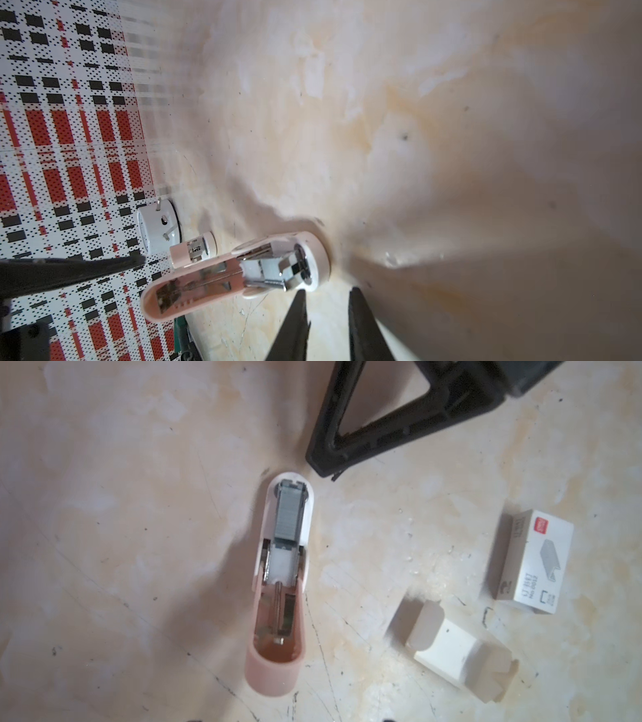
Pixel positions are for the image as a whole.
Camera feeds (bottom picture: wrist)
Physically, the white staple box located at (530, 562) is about 2.2 inches in length.
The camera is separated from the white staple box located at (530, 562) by 6.6 inches.
